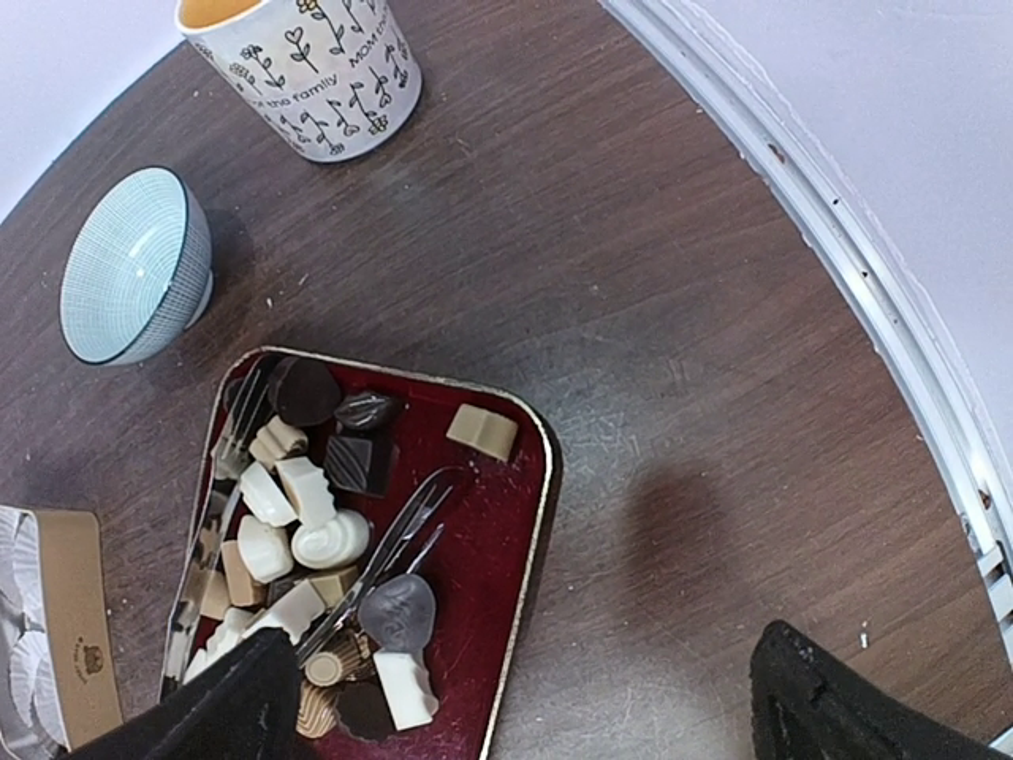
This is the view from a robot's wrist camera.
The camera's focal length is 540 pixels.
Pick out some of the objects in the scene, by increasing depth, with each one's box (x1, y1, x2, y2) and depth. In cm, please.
1. white chocolate: [242, 580, 326, 646], 18.6 cm
2. metal tongs: [296, 467, 462, 667], 19.1 cm
3. white chocolate: [374, 649, 440, 732], 19.3 cm
4. dark chocolate: [337, 681, 396, 743], 19.4 cm
5. white chocolate: [277, 456, 337, 530], 21.0 cm
6. white chocolate: [237, 515, 294, 584], 21.1 cm
7. white patterned mug: [176, 0, 423, 163], 21.2 cm
8. white chocolate: [239, 461, 298, 527], 21.2 cm
9. red tray: [195, 347, 560, 760], 21.5 cm
10. caramel-colored chocolate: [222, 540, 266, 606], 21.5 cm
11. white chocolate: [291, 510, 370, 570], 21.6 cm
12. dark chocolate: [323, 434, 397, 497], 21.8 cm
13. white chocolate: [249, 416, 309, 470], 22.3 cm
14. dark chocolate: [269, 356, 342, 429], 22.6 cm
15. dark chocolate: [334, 390, 404, 432], 22.7 cm
16. light blue bowl: [60, 168, 214, 366], 26.5 cm

